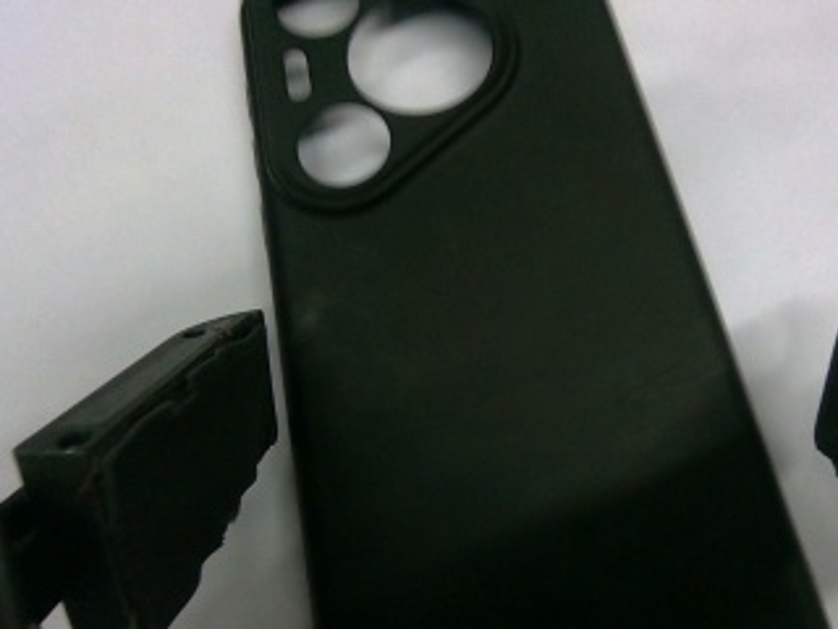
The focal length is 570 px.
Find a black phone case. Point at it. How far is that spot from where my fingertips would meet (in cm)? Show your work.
Where the fingertips would meet: at (544, 348), depth ≈ 11.2 cm
Black phone case: at (501, 344), depth ≈ 9.8 cm
Forward = object depth − fingertip depth = 9.8 − 11.2 = -1.4 cm
Right of the fingertips ≈ -0.9 cm
Down from the fingertips ≈ -0.1 cm
Straight-line distance = √(forward² + right² + down²) = √((-1.4)² + (-0.9)² + (-0.1)²) = 1.7 cm
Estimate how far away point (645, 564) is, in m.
0.090
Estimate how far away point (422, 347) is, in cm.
9.9
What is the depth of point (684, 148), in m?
0.116
